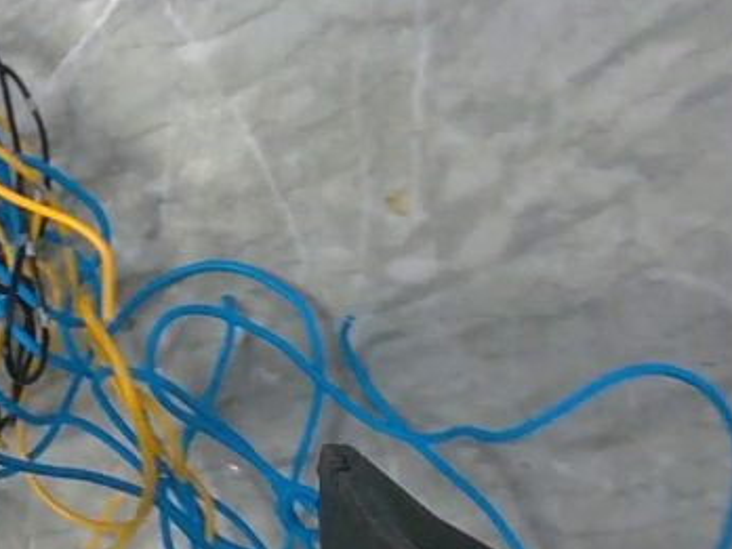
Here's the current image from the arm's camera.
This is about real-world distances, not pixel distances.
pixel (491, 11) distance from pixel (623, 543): 0.103 m
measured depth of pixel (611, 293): 0.179 m
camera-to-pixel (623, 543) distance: 0.184 m
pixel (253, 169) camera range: 0.183 m
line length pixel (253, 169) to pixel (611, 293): 0.071 m
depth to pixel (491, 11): 0.176 m
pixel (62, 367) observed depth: 0.187 m
